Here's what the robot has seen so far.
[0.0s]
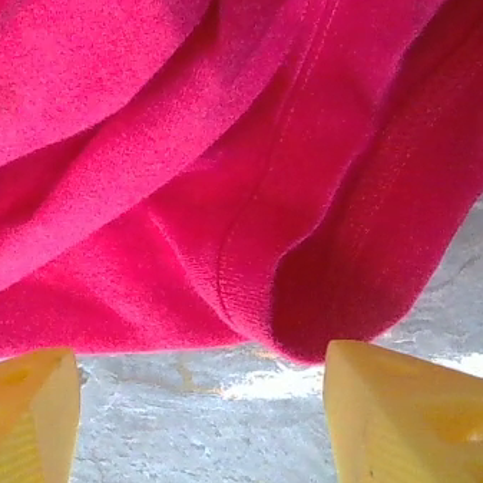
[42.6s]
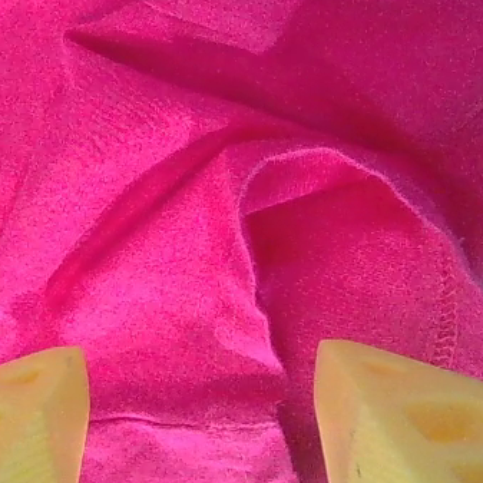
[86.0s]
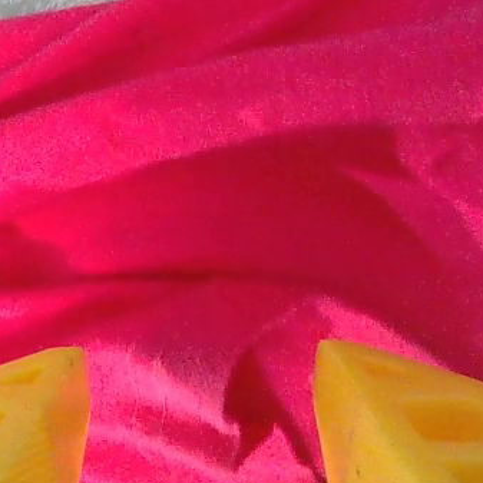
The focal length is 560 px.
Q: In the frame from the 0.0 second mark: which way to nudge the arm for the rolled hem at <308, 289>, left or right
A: right
